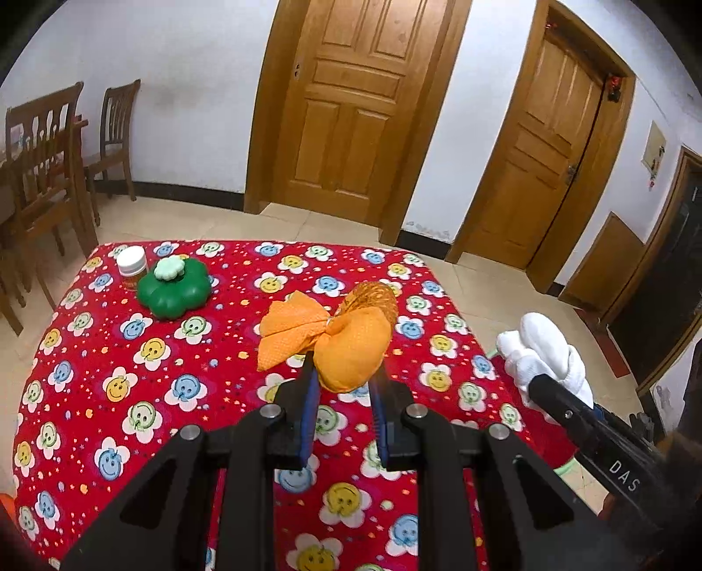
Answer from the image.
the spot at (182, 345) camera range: 9.0 inches
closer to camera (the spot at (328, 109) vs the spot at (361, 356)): the spot at (361, 356)
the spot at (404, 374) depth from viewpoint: 10.4 inches
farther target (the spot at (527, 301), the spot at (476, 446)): the spot at (527, 301)
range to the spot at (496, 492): 1.7 inches
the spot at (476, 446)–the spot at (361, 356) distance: 2.1 inches
